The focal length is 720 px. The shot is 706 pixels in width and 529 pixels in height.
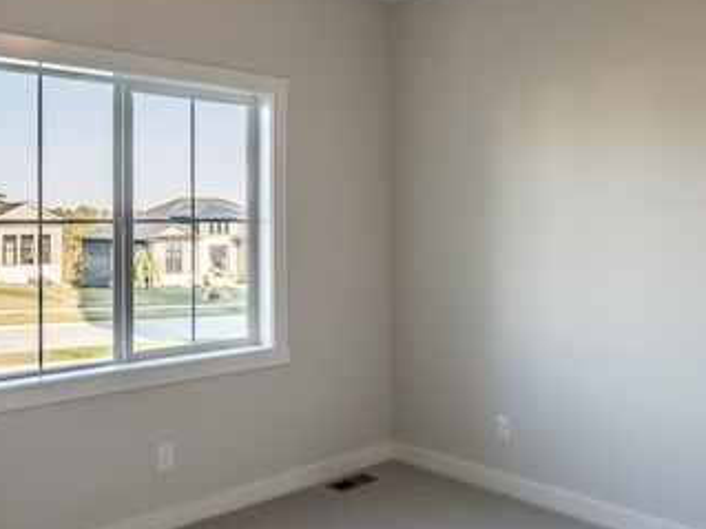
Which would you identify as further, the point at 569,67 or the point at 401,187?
the point at 401,187

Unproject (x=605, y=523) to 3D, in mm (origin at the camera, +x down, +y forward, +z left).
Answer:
(1193, 3347, -1160)

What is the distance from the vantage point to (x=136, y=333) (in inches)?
130

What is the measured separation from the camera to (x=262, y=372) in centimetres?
366

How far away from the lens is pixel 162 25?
3.23 meters

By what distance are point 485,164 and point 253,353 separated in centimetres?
154

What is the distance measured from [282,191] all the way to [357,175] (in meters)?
0.55

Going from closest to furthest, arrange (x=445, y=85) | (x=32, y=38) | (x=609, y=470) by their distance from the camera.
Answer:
1. (x=32, y=38)
2. (x=609, y=470)
3. (x=445, y=85)

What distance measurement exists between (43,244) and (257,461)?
149cm

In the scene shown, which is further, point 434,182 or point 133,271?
point 434,182

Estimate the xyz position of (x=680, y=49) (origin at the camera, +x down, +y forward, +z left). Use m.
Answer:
(-0.91, 3.08, -1.38)

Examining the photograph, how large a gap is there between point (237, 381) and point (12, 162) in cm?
144

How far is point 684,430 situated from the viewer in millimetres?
3106

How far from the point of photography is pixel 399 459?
168 inches

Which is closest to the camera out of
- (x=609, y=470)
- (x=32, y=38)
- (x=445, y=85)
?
(x=32, y=38)

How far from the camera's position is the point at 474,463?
154 inches

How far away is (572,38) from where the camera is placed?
3.43 meters

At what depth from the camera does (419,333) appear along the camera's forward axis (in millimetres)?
4166

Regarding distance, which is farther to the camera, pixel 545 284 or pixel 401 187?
pixel 401 187

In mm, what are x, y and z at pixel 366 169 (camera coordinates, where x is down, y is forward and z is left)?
(-544, 4138, -74)

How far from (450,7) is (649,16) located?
1.12 meters

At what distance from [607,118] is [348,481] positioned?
89.2 inches

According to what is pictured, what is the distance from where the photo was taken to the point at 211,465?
3446 mm
